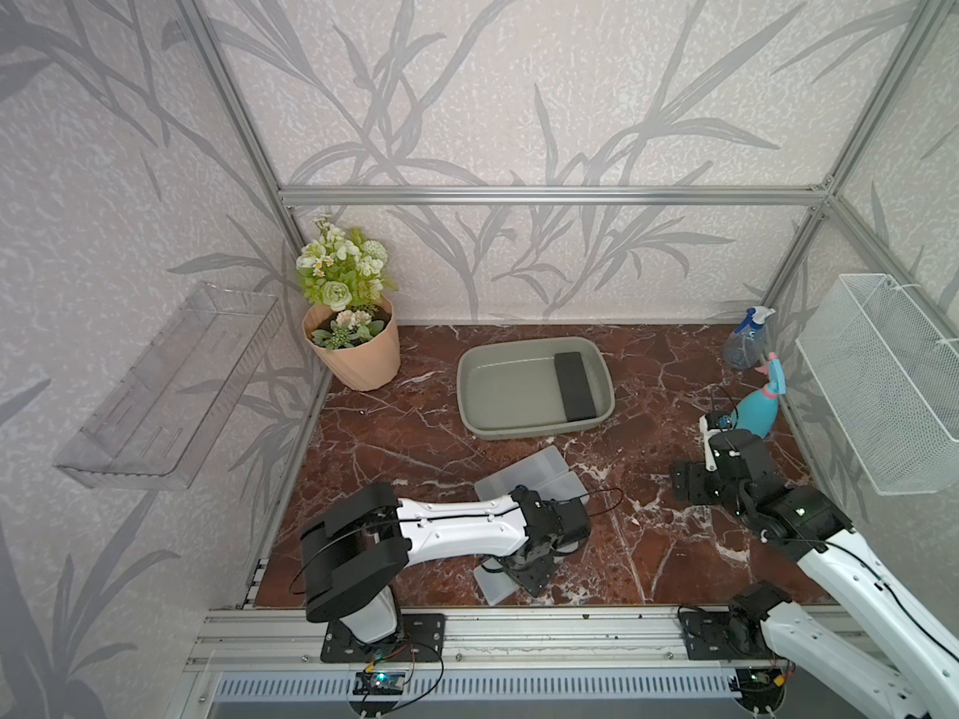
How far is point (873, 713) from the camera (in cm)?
49.8
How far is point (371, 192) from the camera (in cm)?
95.6
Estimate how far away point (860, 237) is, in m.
0.856
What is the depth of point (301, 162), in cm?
92.3
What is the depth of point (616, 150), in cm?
91.4
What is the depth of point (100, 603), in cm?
59.2
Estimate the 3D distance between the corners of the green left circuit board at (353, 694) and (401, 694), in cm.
8.7
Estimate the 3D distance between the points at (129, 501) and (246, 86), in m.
0.731
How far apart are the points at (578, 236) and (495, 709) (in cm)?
94.6
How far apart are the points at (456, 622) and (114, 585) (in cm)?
50.2
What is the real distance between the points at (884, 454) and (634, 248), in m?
0.668
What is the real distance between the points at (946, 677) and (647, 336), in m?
0.884
